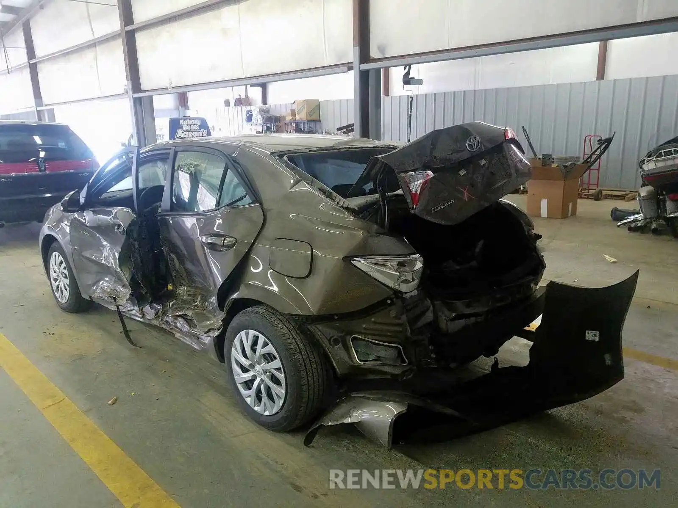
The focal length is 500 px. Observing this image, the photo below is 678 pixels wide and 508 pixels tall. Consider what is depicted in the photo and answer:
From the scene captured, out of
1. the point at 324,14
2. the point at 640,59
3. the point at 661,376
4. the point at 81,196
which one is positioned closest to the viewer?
the point at 661,376

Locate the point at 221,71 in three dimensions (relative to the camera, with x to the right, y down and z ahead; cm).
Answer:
(-211, -329, 906)

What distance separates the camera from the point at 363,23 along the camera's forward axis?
21.3 ft

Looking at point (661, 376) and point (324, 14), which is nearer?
point (661, 376)

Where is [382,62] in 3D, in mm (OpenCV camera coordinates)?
(542, -2412, 6348)

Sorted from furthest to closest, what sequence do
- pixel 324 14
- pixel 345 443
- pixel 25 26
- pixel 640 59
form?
pixel 25 26 > pixel 640 59 > pixel 324 14 > pixel 345 443

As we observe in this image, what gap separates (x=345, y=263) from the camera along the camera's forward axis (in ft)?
7.18

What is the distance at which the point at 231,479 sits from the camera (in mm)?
2268

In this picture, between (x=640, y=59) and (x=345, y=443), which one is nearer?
(x=345, y=443)

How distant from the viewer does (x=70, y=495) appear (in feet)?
7.22

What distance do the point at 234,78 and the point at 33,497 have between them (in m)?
7.85

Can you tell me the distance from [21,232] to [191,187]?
6.79 metres

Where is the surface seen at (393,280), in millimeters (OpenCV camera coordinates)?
(238, 116, 2180)

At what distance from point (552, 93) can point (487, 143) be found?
36.2 ft

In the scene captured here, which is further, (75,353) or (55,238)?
(55,238)

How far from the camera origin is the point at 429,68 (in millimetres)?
15039

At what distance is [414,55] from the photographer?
614cm

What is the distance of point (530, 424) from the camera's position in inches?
104

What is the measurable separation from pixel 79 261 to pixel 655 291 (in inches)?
201

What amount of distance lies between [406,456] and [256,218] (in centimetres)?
137

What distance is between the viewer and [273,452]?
2.44 m

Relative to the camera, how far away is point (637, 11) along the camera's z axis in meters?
4.48

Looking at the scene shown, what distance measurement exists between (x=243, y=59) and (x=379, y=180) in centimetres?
717
